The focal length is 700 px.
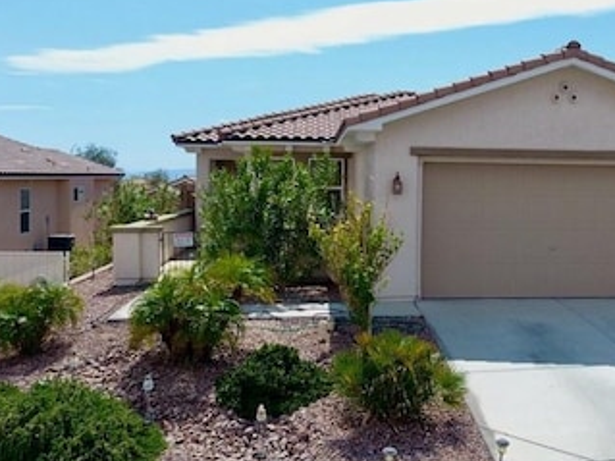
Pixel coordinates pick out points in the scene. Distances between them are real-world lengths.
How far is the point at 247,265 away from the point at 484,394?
4.35 metres

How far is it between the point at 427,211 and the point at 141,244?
20.4ft

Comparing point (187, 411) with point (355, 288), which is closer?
point (187, 411)

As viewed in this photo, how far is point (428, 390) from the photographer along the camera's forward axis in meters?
7.43

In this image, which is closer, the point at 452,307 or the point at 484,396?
the point at 484,396

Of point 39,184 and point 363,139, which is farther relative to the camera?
point 39,184

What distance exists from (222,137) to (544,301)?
8158mm

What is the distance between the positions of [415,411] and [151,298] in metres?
3.81

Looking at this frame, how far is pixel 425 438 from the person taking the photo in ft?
23.7

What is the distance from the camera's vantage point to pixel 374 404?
7.41 metres

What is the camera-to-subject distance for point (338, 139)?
13264 mm

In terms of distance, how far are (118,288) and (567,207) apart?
30.0 ft

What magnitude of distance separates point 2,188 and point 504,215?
1539cm

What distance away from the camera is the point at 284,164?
1382 cm

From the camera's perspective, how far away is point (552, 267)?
1289cm

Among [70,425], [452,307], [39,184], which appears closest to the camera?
[70,425]

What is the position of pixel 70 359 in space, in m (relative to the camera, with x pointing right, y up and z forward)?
(-3.12, -1.71, 10.08)

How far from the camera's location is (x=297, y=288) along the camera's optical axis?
14.5 meters

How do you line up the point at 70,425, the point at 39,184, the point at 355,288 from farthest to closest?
the point at 39,184
the point at 355,288
the point at 70,425

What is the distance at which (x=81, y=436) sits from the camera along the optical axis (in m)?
7.03

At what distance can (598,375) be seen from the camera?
339 inches

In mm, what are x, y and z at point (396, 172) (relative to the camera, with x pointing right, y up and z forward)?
(1594, 1032, 12419)
